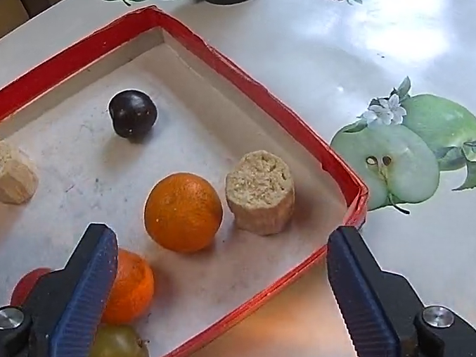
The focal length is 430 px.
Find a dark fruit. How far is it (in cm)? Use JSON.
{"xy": [131, 110], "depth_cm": 23.5}
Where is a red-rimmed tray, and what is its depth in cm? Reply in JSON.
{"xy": [217, 114], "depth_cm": 24.9}
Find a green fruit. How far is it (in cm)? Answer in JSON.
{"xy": [397, 168], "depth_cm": 20.3}
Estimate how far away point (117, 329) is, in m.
0.16
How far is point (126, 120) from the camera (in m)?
0.23
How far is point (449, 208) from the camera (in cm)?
18.1
